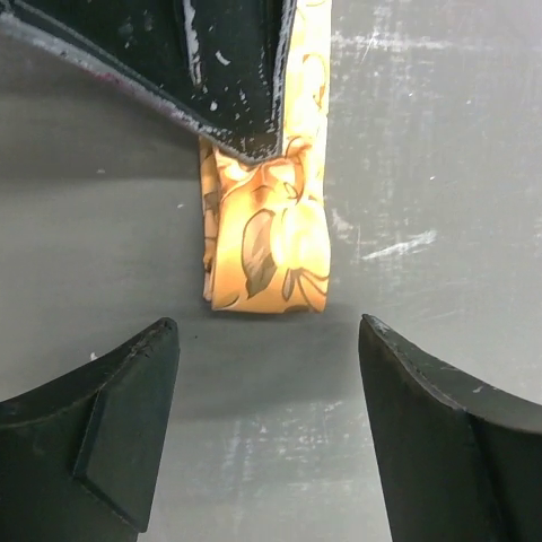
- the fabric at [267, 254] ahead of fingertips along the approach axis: 0.6 centimeters
